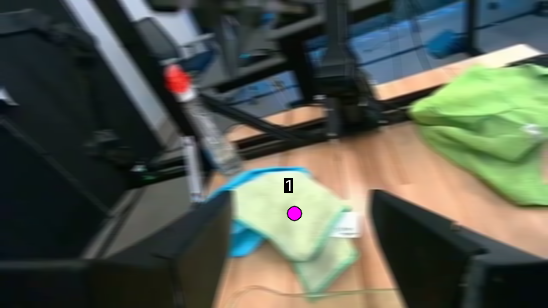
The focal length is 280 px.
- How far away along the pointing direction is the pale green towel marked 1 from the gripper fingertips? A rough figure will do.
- ~0.27 m
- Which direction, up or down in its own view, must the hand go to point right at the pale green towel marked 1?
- down
